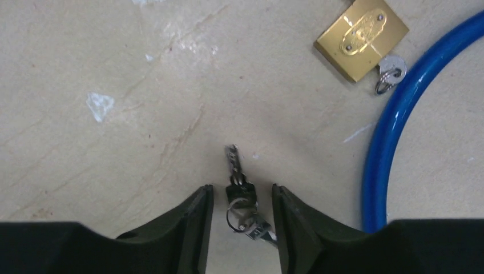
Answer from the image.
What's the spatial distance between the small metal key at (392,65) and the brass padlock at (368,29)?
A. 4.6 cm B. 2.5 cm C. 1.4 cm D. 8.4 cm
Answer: B
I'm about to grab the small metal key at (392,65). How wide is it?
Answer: 1.3 cm.
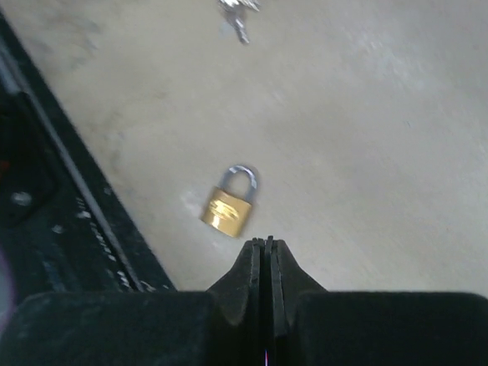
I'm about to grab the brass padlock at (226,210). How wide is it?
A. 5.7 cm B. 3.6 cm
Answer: B
